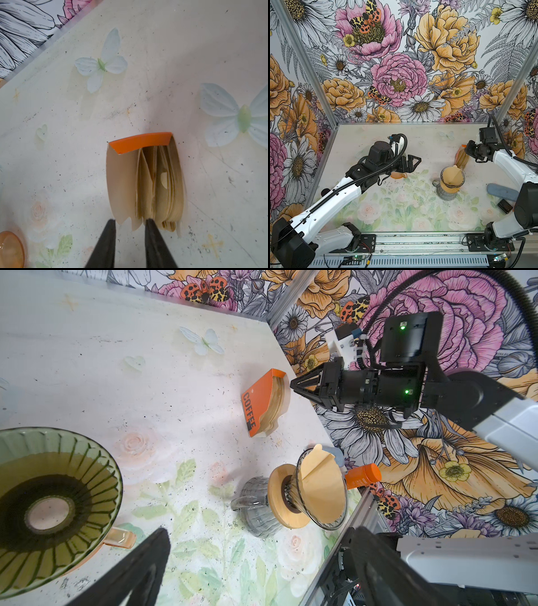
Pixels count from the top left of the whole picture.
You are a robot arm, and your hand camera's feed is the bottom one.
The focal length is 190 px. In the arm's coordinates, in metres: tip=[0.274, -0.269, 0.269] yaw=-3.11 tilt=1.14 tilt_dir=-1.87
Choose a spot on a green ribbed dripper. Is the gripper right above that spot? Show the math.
Green ribbed dripper: pixel (52, 491)
Where the gripper would land: (158, 555)
Offset right in the image ≈ -0.117 m
Offset up in the image ≈ 0.044 m
Image right, in the arm's axes = (cos(yaw), sin(yaw)) = (cos(-3.11), sin(-3.11)) = (-1.000, -0.032)
Image up, in the arm's axes = (-sin(yaw), cos(yaw)) = (0.032, -1.000)
Move = offset right × image right + offset up × image up = -0.117 × (-1.000, -0.032) + 0.044 × (0.032, -1.000) = (0.118, -0.040) m
New position = tip + move = (0.274, -0.269) + (0.118, -0.040) = (0.392, -0.309) m
Distance to move = √(0.118² + (-0.040)²) = 0.125 m
Lined up (within 0.02 m)? 0.125 ≥ 0.02, so no
